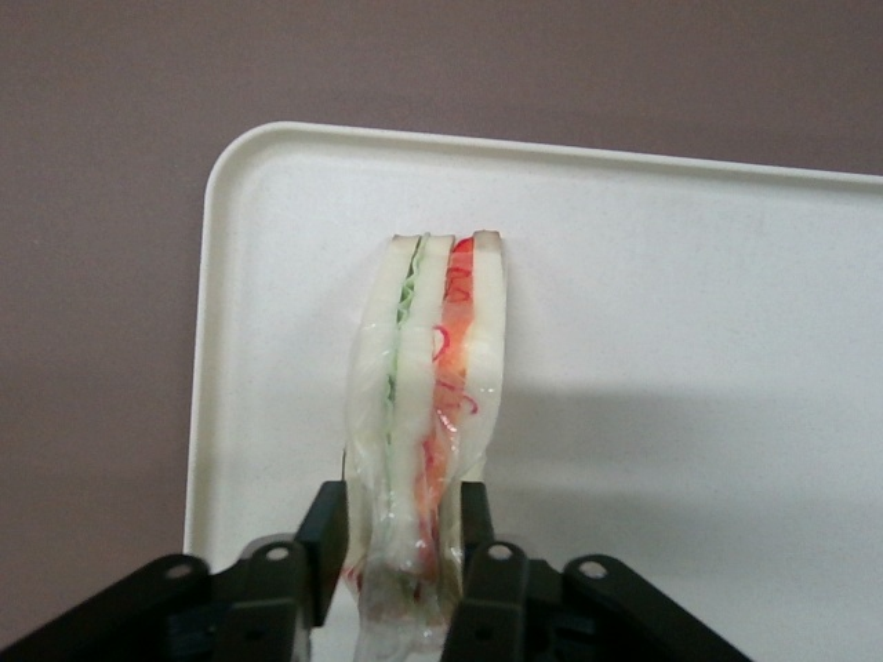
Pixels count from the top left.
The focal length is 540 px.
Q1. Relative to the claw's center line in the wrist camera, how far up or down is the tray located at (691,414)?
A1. 0.3 inches up

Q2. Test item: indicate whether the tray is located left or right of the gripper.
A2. right

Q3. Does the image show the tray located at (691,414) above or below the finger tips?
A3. above

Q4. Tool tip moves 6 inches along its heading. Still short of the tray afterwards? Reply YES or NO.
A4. NO

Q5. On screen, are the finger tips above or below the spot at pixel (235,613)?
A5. above

